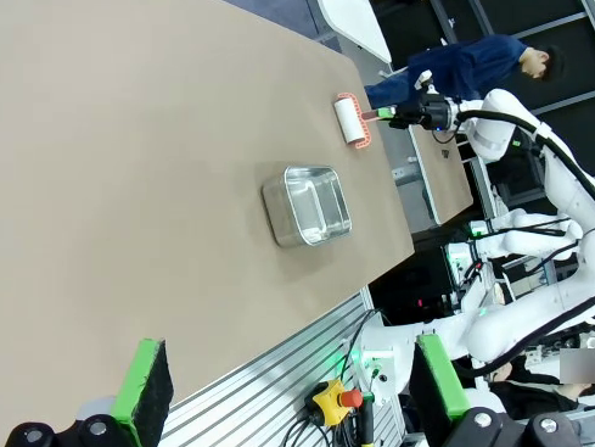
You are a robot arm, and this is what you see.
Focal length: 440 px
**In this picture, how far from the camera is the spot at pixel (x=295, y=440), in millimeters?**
814 mm

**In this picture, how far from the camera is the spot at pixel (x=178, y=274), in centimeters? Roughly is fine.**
51 cm

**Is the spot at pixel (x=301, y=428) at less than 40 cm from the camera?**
no

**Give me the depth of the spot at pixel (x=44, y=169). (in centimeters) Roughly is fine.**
39 cm

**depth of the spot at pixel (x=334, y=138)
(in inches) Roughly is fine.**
38 in

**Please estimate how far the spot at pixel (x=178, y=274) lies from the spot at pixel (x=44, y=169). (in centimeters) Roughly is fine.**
20 cm

